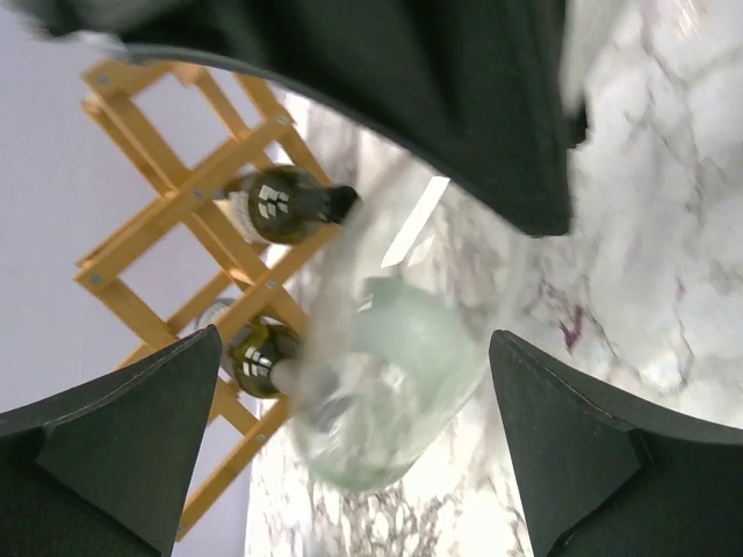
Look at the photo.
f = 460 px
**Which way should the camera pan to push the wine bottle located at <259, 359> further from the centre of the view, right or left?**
right

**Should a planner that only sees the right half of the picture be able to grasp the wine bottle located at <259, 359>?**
no

